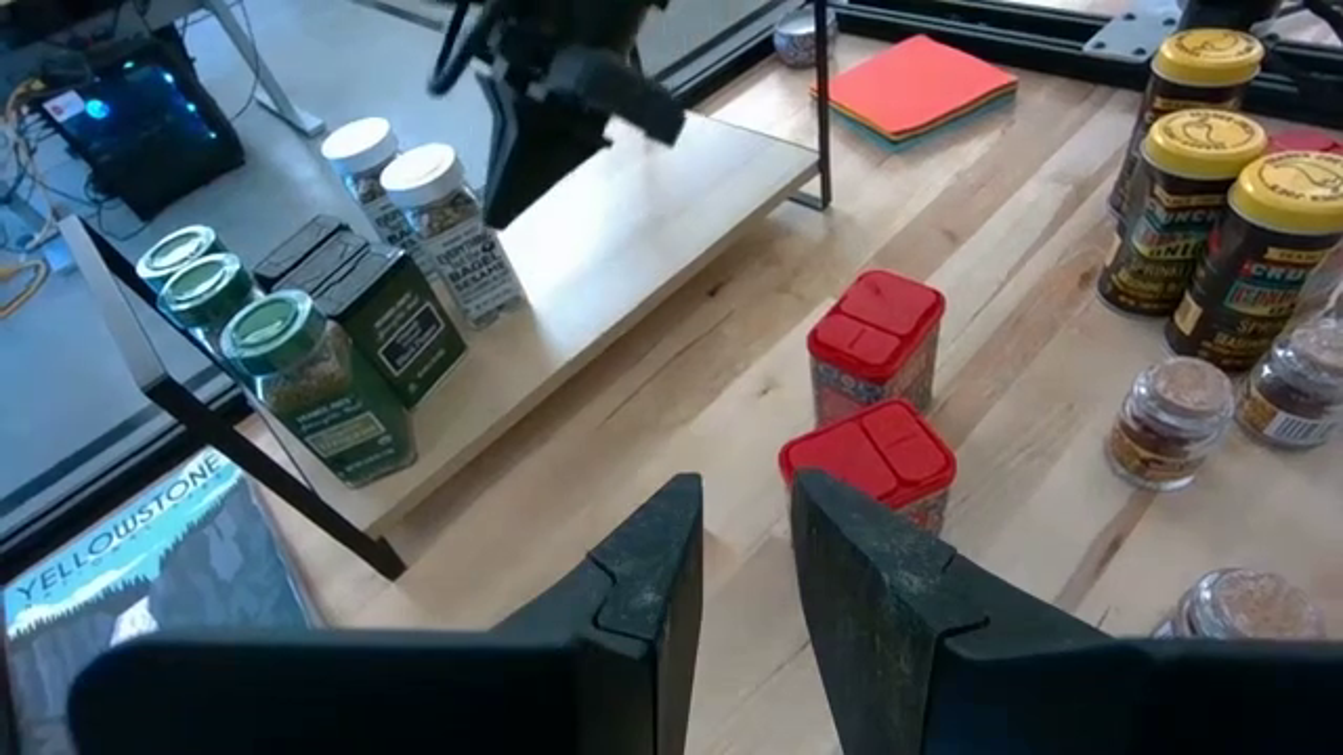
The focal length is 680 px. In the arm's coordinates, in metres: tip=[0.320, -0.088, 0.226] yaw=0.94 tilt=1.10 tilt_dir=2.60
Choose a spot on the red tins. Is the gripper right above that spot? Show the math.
Red tins: pixel (871, 399)
Going straight down, the gripper lands: below the image
Offset right in the image ≈ 0.057 m
Offset up in the image ≈ 0.157 m
Image right, in the arm's axes = (cos(yaw), sin(yaw)) = (cos(0.94), sin(0.94)) = (0.590, 0.808)
Image up, in the arm's axes = (-sin(yaw), cos(yaw)) = (-0.808, 0.590)
Move = offset right × image right + offset up × image up = 0.057 × (0.590, 0.808) + 0.157 × (-0.808, 0.590) = (-0.093, 0.139) m
Target = tip + move = (0.320, -0.088) + (-0.093, 0.139) = (0.227, 0.051) m
Distance to move = √((-0.093)² + 0.139²) = 0.167 m
Lined up (within 0.02 m)? 0.167 ≥ 0.02, so no
